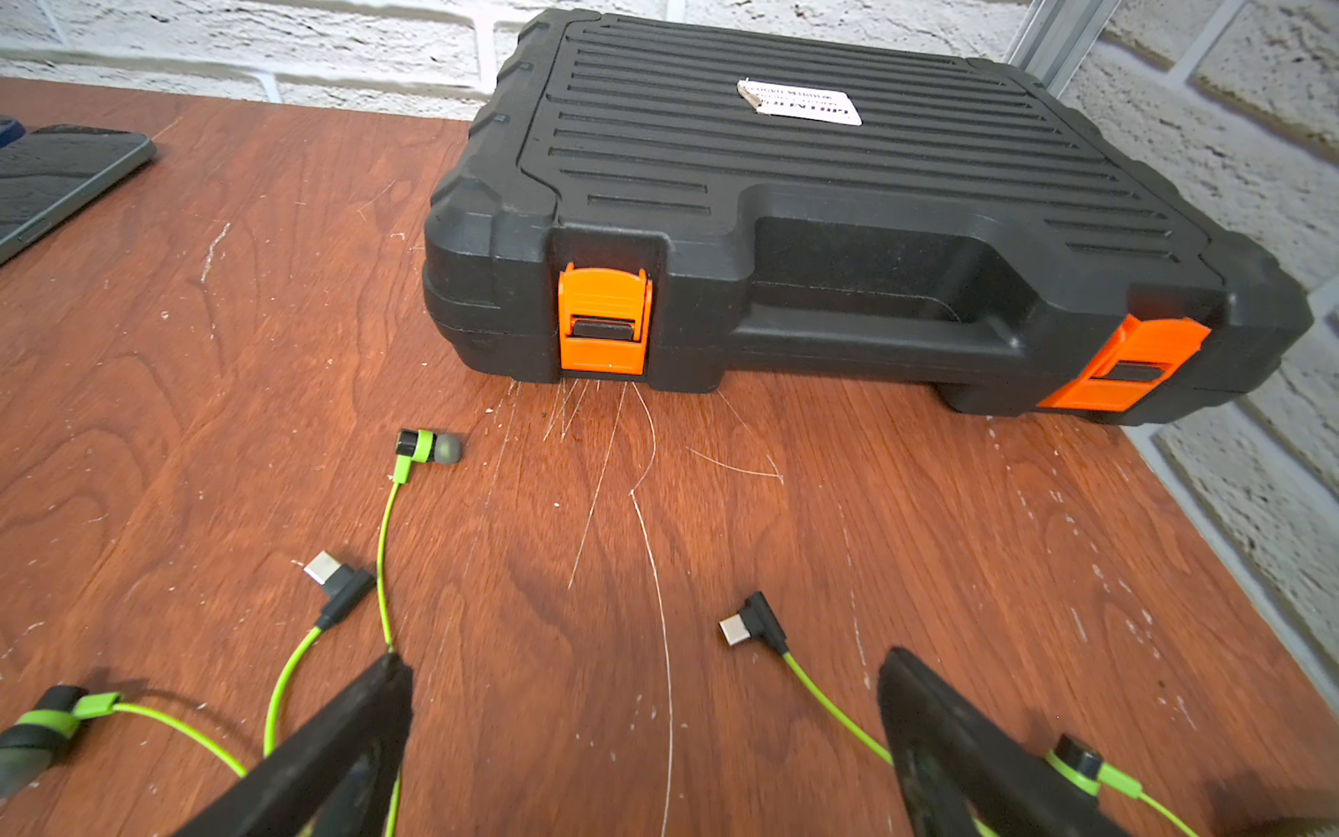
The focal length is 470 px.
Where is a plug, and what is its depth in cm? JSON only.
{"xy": [346, 582], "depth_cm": 15.4}
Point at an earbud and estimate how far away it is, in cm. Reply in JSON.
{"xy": [420, 446], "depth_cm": 18.1}
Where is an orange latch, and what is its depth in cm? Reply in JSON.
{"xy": [602, 298], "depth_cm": 17.3}
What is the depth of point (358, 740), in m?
0.07
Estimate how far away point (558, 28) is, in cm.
27.6
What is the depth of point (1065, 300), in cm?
17.8
